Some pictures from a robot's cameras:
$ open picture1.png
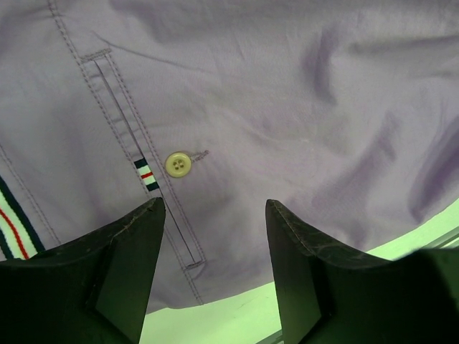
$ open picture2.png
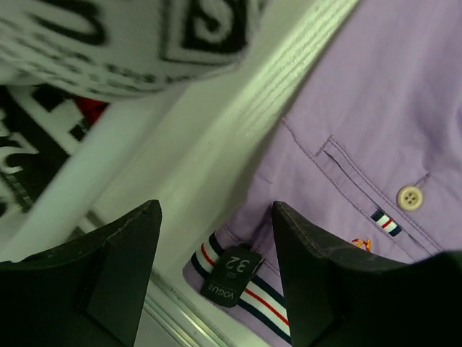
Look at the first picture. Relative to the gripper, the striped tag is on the left.
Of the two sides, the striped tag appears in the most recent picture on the right.
